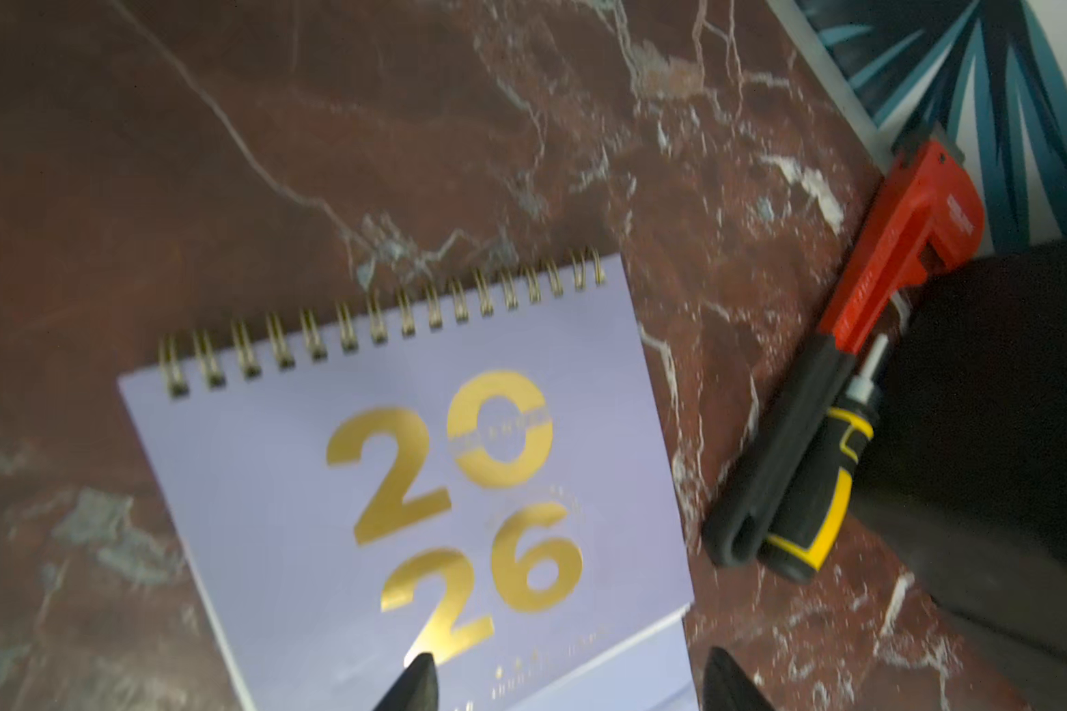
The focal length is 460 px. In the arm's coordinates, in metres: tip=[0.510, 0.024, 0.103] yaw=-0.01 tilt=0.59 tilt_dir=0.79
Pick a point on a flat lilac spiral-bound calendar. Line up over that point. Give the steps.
Flat lilac spiral-bound calendar: pixel (406, 511)
Where the gripper would land: (487, 558)
Offset right in the picture ≈ -0.025 m
Offset up in the picture ≈ 0.018 m
Picture right, in the arm's axes = (cos(yaw), sin(yaw)) = (cos(-0.01), sin(-0.01)) = (1.000, -0.010)
Picture up, in the arm's axes = (-sin(yaw), cos(yaw)) = (0.010, 1.000)
Move = offset right × picture right + offset up × picture up = -0.025 × (1.000, -0.010) + 0.018 × (0.010, 1.000) = (-0.025, 0.018) m
Target = tip + move = (0.510, 0.024) + (-0.025, 0.018) = (0.485, 0.042) m
Length of the move = √((-0.025)² + 0.018²) = 0.031 m
Lined up before the move (within 0.02 m)? 0.031 ≥ 0.02, so no
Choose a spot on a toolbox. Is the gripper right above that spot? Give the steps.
Toolbox: pixel (1065, 497)
Where the gripper would land: (487, 558)
Offset right in the picture ≈ 0.168 m
Offset up in the picture ≈ 0.020 m
Picture right, in the arm's axes = (cos(yaw), sin(yaw)) = (cos(-0.01), sin(-0.01)) = (1.000, -0.010)
Picture up, in the arm's axes = (-sin(yaw), cos(yaw)) = (0.010, 1.000)
Move = offset right × picture right + offset up × picture up = 0.168 × (1.000, -0.010) + 0.020 × (0.010, 1.000) = (0.168, 0.018) m
Target = tip + move = (0.510, 0.024) + (0.168, 0.018) = (0.678, 0.042) m
Length of the move = √(0.168² + 0.018²) = 0.169 m
Lined up (within 0.02 m)? 0.169 ≥ 0.02, so no
